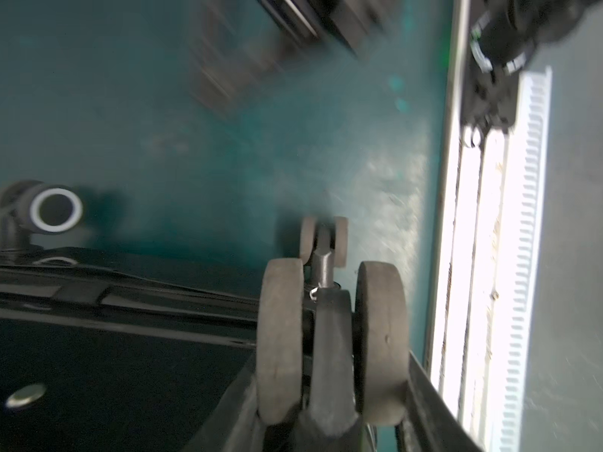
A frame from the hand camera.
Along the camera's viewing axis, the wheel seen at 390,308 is 8 cm out.
